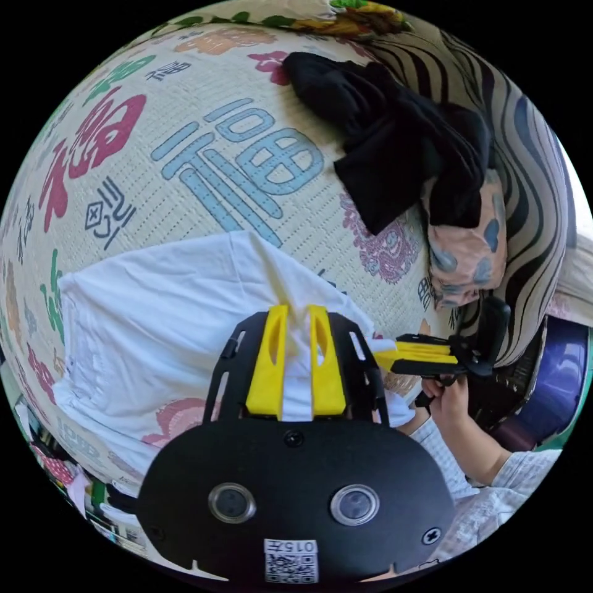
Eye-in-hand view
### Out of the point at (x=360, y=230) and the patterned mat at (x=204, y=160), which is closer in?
patterned mat at (x=204, y=160)

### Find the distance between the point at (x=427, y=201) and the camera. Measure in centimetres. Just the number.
23.9

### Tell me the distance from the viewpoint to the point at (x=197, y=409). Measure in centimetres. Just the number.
19.2

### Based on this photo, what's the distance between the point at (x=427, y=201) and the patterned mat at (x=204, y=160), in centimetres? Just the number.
36.2

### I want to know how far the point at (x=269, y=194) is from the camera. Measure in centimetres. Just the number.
17.4

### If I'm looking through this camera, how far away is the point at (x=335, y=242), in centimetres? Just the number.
21.7

